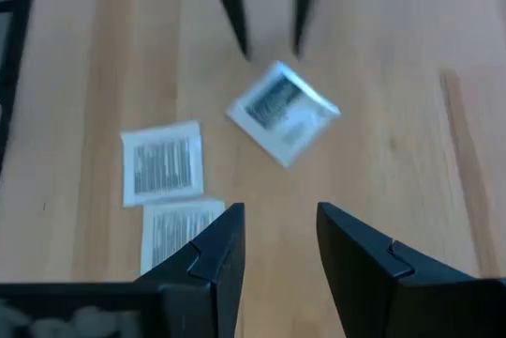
Is the white packet at x=282, y=112 inside 9.5 in of the manipulator's finger tips? True or false? -> true
